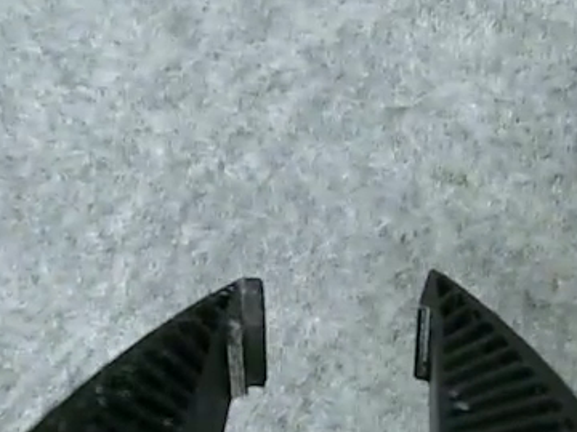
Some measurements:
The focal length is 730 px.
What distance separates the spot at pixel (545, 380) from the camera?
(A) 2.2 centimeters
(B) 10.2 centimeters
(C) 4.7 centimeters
B
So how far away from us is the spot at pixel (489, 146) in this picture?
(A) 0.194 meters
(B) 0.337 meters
A
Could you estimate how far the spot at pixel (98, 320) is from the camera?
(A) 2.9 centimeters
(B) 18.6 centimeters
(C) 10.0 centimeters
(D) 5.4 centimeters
B
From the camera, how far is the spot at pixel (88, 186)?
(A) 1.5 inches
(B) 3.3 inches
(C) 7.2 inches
C
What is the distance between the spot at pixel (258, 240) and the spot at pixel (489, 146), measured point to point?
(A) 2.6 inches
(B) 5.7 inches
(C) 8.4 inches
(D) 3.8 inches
A
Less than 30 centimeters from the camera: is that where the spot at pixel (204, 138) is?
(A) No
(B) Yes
B
